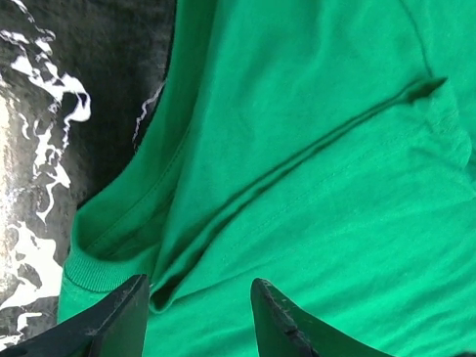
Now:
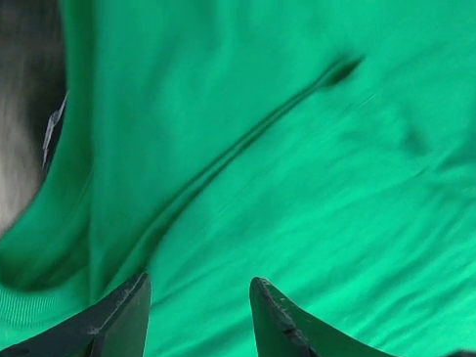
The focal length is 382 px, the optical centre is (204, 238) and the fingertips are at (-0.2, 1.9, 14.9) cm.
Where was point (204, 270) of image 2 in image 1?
[260, 262]
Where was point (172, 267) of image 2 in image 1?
[232, 254]
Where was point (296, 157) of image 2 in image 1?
[365, 165]
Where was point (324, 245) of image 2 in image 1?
[372, 253]
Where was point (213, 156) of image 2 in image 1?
[288, 154]
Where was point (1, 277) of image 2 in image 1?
[78, 241]
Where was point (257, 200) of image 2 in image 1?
[321, 201]
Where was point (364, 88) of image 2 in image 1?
[443, 108]
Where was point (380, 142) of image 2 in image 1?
[448, 161]
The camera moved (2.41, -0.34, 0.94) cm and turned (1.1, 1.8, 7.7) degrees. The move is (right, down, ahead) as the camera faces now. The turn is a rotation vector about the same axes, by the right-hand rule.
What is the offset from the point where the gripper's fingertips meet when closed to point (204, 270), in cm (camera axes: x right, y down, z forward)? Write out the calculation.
Match in image 1: (260, 262)
Lens distortion: small
With the camera's turn undone = (260, 262) rotated by (-1.1, -1.8, -7.7) degrees = (251, 262)
Shift in x = 251 - 204 = 47 px
Pixels from centre = 251 - 204 = 47 px
Depth = (focal length · move right - pixels from centre · move ahead) / shift = (382 · 2.41 - 47 · 0.94) / 47 = (920.62 - 44.18) / 47 = 876.44 / 47 = 18.6 cm
Right of the camera = (x - centre x) · depth / focal length = (204 - 204) · 18.6 / 382 = 0.0 cm
Down from the camera = (y - centre y) · depth / focal length = (270 - 238) · 18.6 / 382 = 1.6 cm
Offset = (right, down, depth) - fingertips = (0.0, 1.6, 18.6) - (-0.2, 1.9, 14.9) = (0.2, -0.3, 3.7) cm
Between the fingers? no
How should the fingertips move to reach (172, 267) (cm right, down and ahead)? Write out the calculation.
Match in image 1: (232, 254)
Lens distortion: small
With the camera's turn undone = (232, 254) rotated by (-1.1, -1.8, -7.7) degrees = (222, 258)
Shift in x = 222 - 172 = 50 px
Pixels from centre = 222 - 204 = 18 px
Depth = (focal length · move right - pixels from centre · move ahead) / shift = (382 · 2.41 - 18 · 0.94) / 50 = (920.62 - 16.92) / 50 = 903.7 / 50 = 18.1 cm
Right of the camera = (x - centre x) · depth / focal length = (172 - 204) · 18.1 / 382 = -1.5 cm
Down from the camera = (y - centre y) · depth / focal length = (267 - 238) · 18.1 / 382 = 1.4 cm
Offset = (right, down, depth) - fingertips = (-1.5, 1.4, 18.1) - (-0.2, 1.9, 14.9) = (-1.3, -0.5, 3.2) cm
Between the fingers? no
